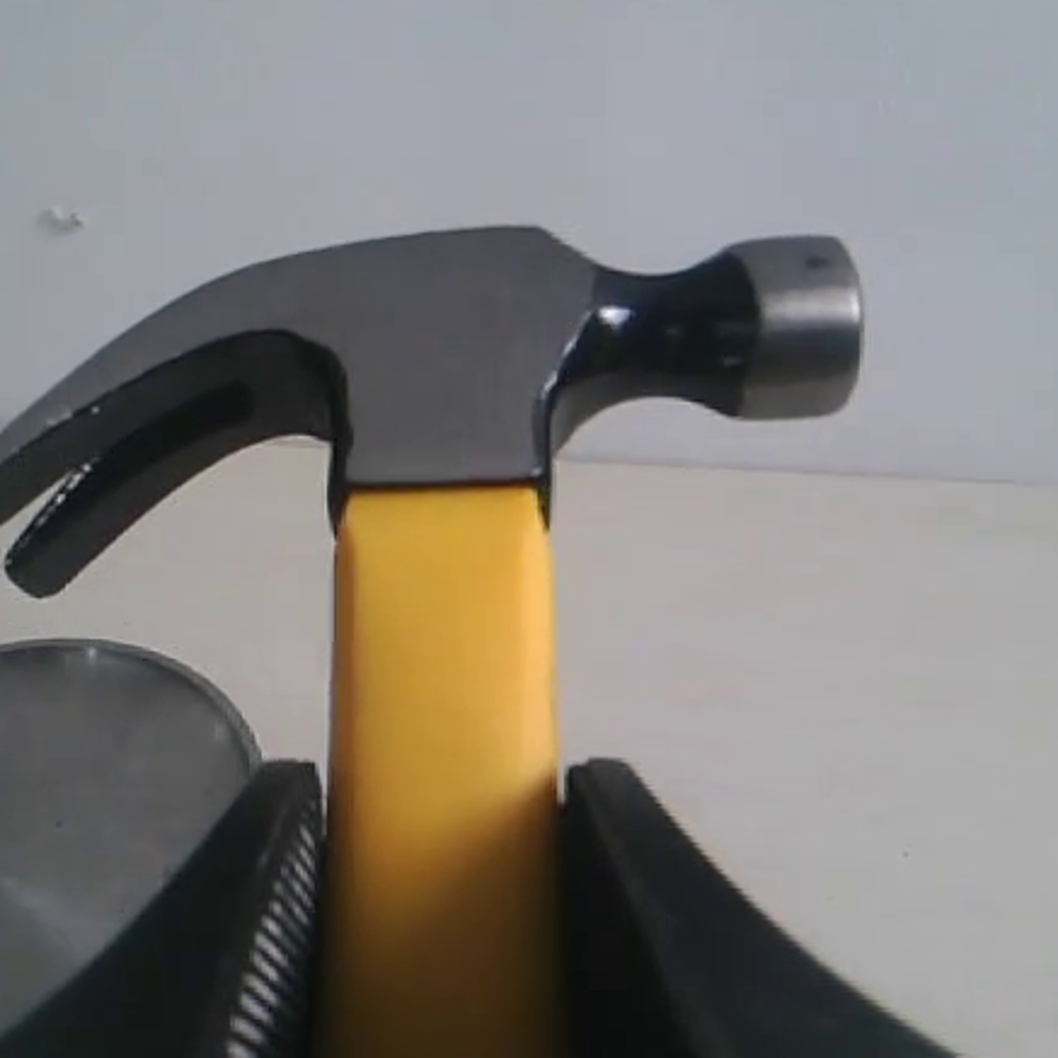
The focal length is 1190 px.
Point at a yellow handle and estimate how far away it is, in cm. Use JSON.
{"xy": [441, 1049], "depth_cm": 8.7}
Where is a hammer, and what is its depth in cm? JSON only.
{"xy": [446, 359], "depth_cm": 11.4}
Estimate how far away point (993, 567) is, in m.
0.523
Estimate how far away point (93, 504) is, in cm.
13.7
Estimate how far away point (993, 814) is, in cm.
42.3
